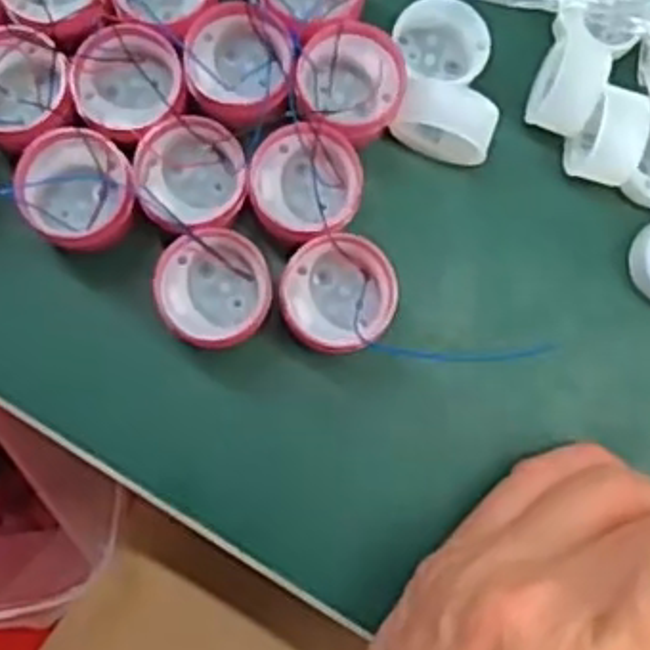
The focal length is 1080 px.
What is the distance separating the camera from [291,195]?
287 millimetres

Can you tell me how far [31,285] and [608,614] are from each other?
17.2cm

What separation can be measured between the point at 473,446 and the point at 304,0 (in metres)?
0.133

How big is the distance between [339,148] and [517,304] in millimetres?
69

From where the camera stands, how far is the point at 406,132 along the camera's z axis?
299 mm

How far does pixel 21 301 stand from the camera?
30.3 centimetres

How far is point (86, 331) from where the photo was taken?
0.303 metres

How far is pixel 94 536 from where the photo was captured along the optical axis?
43.6 cm

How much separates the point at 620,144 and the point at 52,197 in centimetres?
15.4

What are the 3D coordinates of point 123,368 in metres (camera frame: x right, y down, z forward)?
(-0.056, 0.012, 0.303)

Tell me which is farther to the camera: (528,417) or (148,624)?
(148,624)

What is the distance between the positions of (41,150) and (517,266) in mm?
135

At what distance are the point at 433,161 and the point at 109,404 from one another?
0.113 meters

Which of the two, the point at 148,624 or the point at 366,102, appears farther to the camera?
the point at 148,624

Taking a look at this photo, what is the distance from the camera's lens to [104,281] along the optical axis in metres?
0.302

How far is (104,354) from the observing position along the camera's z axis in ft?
0.995

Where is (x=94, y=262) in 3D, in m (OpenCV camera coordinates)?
(-0.065, -0.018, 0.302)

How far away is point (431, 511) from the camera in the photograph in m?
0.309

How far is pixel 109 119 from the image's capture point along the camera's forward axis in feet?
0.929

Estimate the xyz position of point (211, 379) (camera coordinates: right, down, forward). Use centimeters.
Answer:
(-3.2, 1.5, 30.4)
